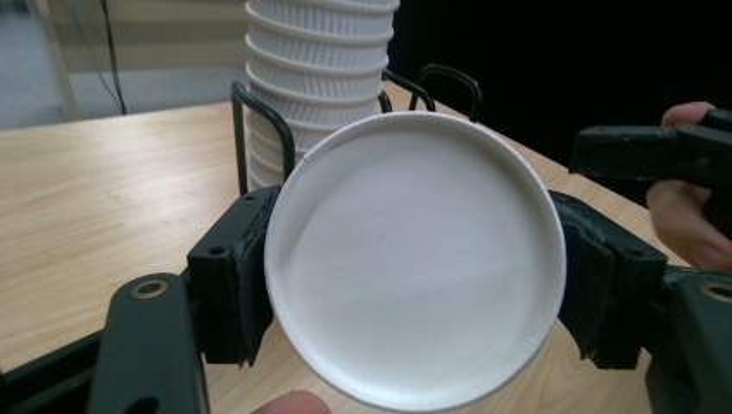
Estimate depth: the point at column 285, row 211. (Unit: meters)
Answer:
0.079 m
Measure the straight-line distance from the point at column 194, row 276 to the point at column 285, row 211. (Unit: meters)
Answer:
0.022 m
Depth check: which is nearer the camera, the point at column 454, row 226 or the point at column 202, row 168?
Answer:
the point at column 454, row 226
